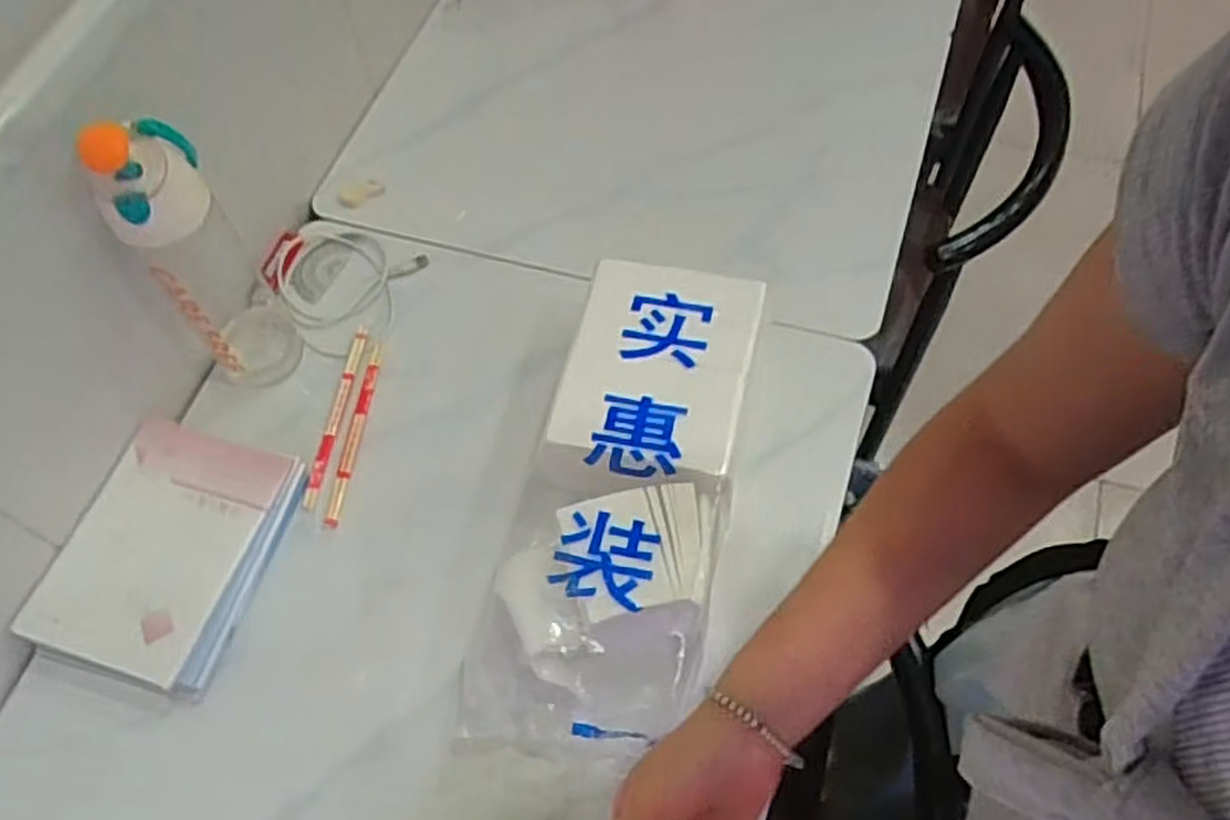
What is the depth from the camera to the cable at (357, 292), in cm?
83.0
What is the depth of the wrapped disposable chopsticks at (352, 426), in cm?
77.5
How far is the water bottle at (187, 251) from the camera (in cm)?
70.0
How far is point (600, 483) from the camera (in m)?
0.641
